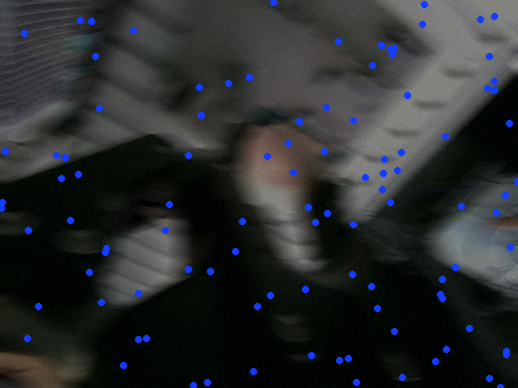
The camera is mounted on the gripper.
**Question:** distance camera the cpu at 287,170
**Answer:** 14.6 centimetres

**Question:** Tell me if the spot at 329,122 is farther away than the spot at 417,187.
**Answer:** no

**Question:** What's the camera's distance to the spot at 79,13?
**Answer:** 25.2 centimetres

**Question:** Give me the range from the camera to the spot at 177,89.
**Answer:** 32.8 centimetres

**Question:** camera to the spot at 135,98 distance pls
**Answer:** 35.1 centimetres

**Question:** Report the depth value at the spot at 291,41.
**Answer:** 31.2 centimetres

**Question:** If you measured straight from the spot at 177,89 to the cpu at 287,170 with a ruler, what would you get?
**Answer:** 22.6 centimetres

